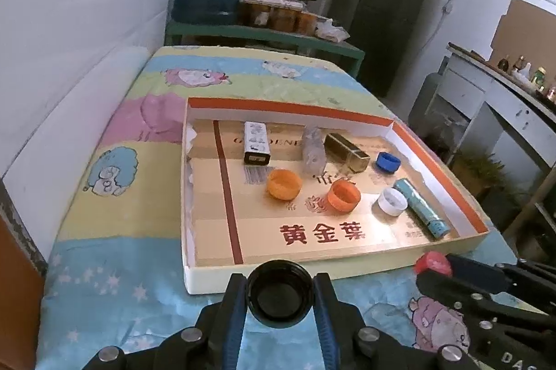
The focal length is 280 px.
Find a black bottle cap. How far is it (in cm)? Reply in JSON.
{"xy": [280, 292], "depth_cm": 12.0}
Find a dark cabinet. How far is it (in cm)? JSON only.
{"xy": [383, 2], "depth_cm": 158.9}
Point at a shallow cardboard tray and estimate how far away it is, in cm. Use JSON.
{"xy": [212, 278], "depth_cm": 15.4}
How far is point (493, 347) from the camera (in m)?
0.087
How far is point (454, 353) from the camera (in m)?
0.063
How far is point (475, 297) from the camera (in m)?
0.128
